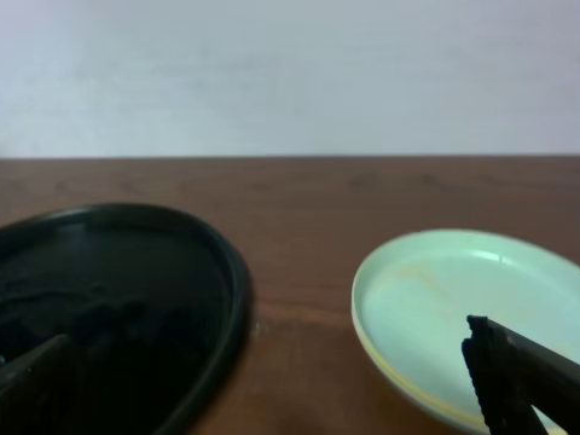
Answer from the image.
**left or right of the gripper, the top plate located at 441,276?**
Right!

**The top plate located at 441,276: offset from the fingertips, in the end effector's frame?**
15.9 cm to the right; 12.2 cm down; 22.4 cm forward

